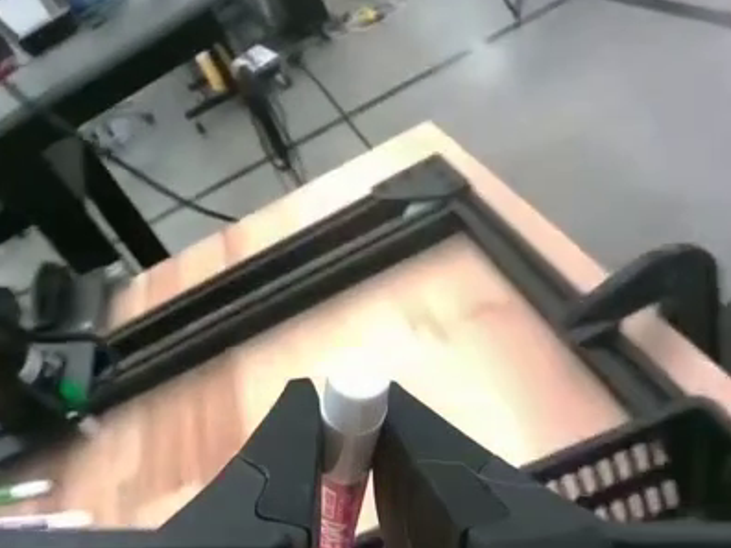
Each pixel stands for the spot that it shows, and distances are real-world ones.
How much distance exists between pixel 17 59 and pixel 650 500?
3.975 ft

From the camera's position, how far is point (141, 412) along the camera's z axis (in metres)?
0.420

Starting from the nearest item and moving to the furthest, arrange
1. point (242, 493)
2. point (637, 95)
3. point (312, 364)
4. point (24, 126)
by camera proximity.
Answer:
1. point (242, 493)
2. point (312, 364)
3. point (24, 126)
4. point (637, 95)

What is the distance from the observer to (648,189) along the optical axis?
1.640m

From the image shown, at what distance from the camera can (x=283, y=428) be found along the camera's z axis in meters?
0.082

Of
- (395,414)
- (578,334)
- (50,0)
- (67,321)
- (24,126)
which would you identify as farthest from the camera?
(50,0)

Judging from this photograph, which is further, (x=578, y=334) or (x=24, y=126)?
(x=24, y=126)

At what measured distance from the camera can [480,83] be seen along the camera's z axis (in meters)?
2.436

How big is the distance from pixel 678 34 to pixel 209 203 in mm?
1844

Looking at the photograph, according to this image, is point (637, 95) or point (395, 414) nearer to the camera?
point (395, 414)

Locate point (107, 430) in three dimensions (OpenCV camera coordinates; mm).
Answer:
(-190, 116, 417)

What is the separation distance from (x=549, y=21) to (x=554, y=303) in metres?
2.599

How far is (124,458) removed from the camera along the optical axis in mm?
389

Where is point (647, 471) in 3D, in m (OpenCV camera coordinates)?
(0.105, 0.075, 0.238)

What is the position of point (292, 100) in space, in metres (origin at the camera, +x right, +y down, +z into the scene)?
(-0.383, -0.894, 3.110)

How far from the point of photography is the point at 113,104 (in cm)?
80.4

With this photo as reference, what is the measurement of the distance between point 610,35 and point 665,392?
237.7 centimetres

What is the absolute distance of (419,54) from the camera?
9.466ft

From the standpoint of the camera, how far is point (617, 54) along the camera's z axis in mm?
2210

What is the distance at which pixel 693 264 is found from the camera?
1.015 ft

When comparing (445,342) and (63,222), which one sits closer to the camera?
(445,342)

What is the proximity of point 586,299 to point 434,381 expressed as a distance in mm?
92

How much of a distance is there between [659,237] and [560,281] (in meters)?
1.295
